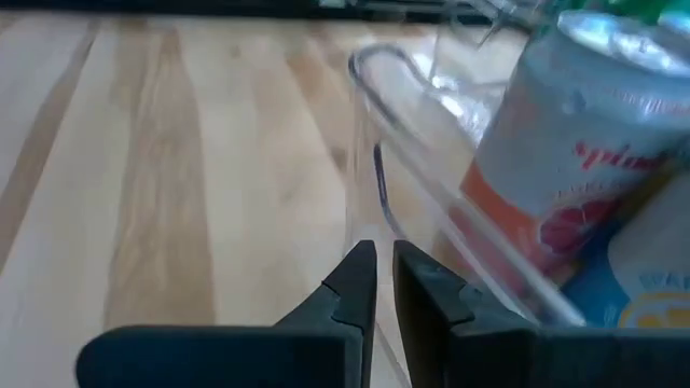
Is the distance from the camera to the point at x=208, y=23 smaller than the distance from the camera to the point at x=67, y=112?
no
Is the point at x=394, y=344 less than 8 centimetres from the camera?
no
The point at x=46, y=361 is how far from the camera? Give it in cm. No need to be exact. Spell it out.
fourteen centimetres
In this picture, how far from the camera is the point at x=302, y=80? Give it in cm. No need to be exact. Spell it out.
thirty-six centimetres
